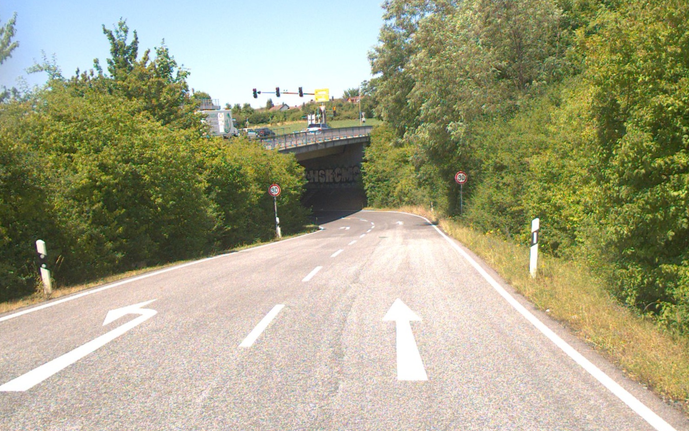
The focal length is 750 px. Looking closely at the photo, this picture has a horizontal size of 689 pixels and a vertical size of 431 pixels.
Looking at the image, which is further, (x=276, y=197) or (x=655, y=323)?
(x=276, y=197)

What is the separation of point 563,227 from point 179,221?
11.9 m

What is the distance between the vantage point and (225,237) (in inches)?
1368

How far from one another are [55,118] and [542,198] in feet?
39.8

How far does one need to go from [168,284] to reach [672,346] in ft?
29.3

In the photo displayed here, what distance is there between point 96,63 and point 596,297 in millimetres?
26318

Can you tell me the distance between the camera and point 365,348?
7769 mm

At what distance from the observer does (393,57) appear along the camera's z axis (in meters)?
37.2

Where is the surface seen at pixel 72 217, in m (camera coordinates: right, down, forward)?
(-5.80, 0.04, 16.31)

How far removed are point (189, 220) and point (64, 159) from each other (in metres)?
7.03

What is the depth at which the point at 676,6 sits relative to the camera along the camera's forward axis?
762 centimetres

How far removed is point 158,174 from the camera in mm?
20249

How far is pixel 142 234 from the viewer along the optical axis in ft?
68.2

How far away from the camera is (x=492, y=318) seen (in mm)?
9331

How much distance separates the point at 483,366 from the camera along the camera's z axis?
22.2ft

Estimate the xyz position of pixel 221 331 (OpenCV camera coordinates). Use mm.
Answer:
(-1418, 1270, 8775)

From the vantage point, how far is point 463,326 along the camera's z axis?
28.8 feet

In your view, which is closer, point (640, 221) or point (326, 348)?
point (326, 348)

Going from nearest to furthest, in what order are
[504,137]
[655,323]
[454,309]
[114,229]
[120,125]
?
[655,323] → [454,309] → [114,229] → [120,125] → [504,137]

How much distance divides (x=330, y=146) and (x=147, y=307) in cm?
5534

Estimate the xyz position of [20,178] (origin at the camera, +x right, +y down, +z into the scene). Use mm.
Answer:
(-5869, -644, 13904)

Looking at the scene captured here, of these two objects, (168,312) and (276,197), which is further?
(276,197)

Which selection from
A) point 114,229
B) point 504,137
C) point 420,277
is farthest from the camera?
point 504,137
